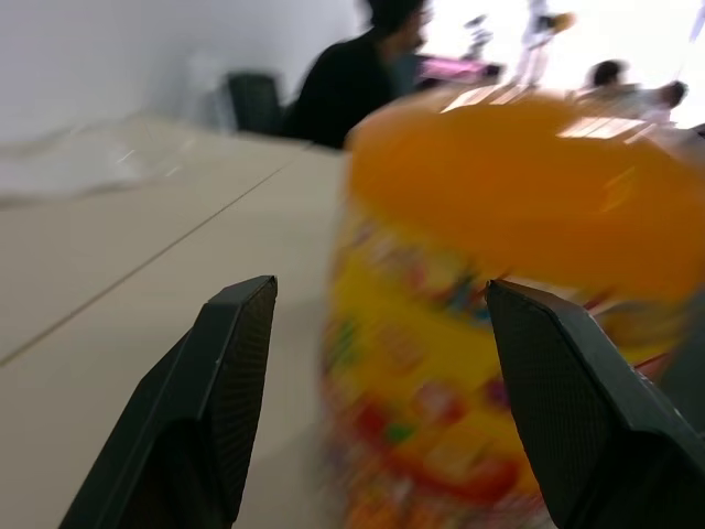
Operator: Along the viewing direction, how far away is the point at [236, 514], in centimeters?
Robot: 6.8 cm
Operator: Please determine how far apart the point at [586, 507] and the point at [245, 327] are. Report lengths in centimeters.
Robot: 6.0 cm
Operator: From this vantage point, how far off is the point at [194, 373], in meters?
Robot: 0.063 m
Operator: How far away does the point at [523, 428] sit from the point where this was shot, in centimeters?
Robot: 8.1 cm
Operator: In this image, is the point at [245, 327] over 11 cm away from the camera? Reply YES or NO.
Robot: NO
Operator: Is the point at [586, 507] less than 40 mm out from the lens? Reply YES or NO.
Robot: NO
